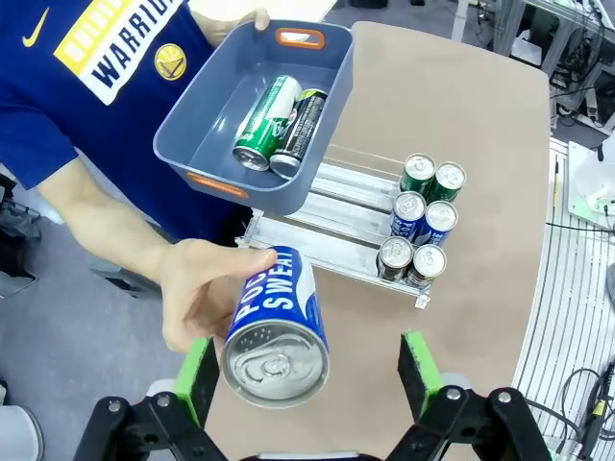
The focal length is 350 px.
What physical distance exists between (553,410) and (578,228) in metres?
0.478

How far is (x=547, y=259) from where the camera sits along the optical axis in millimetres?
721

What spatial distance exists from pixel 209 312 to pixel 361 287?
393 millimetres

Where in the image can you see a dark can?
(297,135)

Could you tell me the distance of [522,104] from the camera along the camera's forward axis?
0.729 meters

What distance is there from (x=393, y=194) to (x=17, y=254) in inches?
87.06

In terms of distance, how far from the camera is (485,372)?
1.790 ft

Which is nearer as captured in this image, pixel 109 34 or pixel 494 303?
pixel 109 34

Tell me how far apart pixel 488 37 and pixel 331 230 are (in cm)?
227.7

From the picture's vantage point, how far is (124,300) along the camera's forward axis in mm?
1643

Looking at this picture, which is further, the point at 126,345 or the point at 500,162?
the point at 126,345

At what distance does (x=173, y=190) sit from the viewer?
618 millimetres

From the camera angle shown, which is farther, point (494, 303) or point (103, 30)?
point (494, 303)

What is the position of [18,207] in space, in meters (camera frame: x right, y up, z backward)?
(-1.929, 0.163, -1.712)

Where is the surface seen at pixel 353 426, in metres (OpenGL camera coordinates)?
(0.079, -0.348, -0.548)

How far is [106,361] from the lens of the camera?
1.524 metres

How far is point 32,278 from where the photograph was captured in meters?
1.708

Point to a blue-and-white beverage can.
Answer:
[276,330]

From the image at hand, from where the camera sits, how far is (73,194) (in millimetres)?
392
